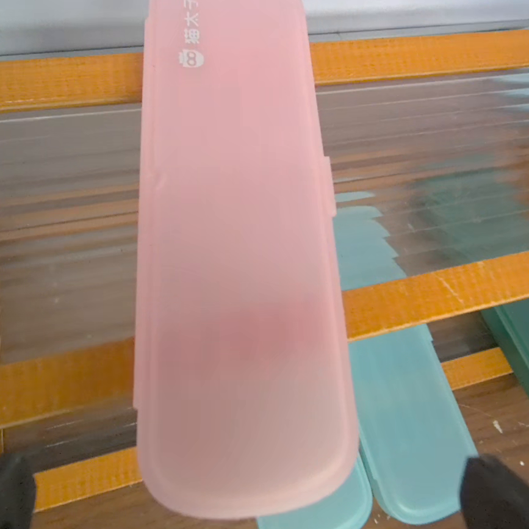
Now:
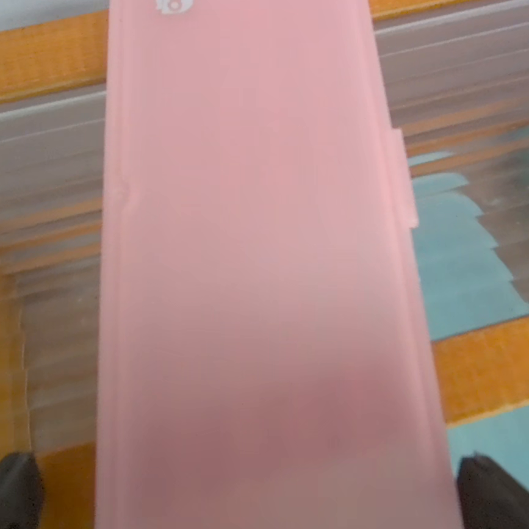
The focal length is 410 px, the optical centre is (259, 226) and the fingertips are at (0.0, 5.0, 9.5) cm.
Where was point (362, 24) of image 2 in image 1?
[308, 86]
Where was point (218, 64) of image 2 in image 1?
[219, 103]
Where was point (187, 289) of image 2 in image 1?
[199, 239]
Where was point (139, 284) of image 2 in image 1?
[164, 236]
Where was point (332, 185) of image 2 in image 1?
[287, 185]
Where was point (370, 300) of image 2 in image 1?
[307, 253]
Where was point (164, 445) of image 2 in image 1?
[176, 340]
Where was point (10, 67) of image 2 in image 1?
[59, 84]
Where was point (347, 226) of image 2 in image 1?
[295, 210]
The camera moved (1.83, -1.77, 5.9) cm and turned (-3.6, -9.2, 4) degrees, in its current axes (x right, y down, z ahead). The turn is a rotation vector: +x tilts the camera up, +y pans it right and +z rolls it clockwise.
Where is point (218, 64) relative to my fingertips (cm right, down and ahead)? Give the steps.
Same point in image 1: (219, 103)
Lens distortion: small
Corrected for the turn = (219, 103) rotated by (3.6, 9.2, -4) degrees = (275, 76)
Parallax in x = 275 − 218 = 57 px
Pixels from centre = 275 − 259 = 16 px
Depth = (focal length × move right − pixels from centre × move ahead) ÷ parallax = (410 × 1.83 − 16 × 5.9) ÷ 57 = (750.3 − 94.4) ÷ 57 = 655.9 ÷ 57 = 11.5 cm
Right of the camera ≈ -1.2 cm
Down from the camera ≈ -4.3 cm
From the fingertips = (right, down, depth) − fingertips = (-1.2, -4.3, 11.5) − (0.0, 5.0, 9.5) = (-1.2, -9.3, 2.0) cm
If I closed now, would that point be between the fingertips? no
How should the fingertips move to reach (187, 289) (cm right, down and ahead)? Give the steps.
Same point in image 1: (199, 239)
Lens distortion: small
Corrected for the turn = (199, 239) rotated by (3.6, 9.2, -4) degrees = (265, 215)
Parallax in x = 265 − 187 = 78 px
Pixels from centre = 265 − 259 = 6 px
Depth = (focal length × move right − pixels from centre × move ahead) ÷ parallax = (410 × 1.83 − 6 × 5.9) ÷ 78 = (750.3 − 35.4) ÷ 78 = 714.9 ÷ 78 = 9.2 cm
Right of the camera = (x − centre x) × depth ÷ focal length = (187 − 259) × 9.2 ÷ 410 = -1.6 cm
Down from the camera = (y − centre y) × depth ÷ focal length = (289 − 226) × 9.2 ÷ 410 = 1.4 cm
From the fingertips = (right, down, depth) − fingertips = (-1.6, 1.4, 9.2) − (0.0, 5.0, 9.5) = (-1.6, -3.6, -0.3) cm
If I closed now, would that point be between the fingertips? no
